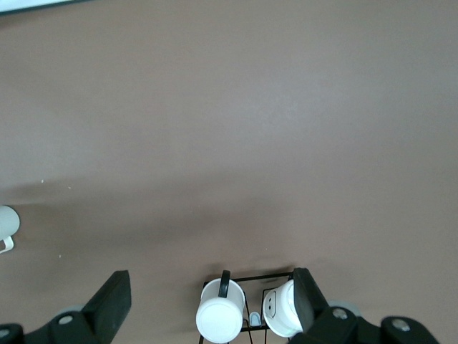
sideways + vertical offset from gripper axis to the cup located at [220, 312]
You'd move 0.006 m to the left and 0.231 m down.
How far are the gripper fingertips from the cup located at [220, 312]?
About 0.389 m from the cup located at [220, 312].
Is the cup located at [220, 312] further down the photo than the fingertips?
Yes.
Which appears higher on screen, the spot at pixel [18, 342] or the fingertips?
The fingertips are higher in the photo.
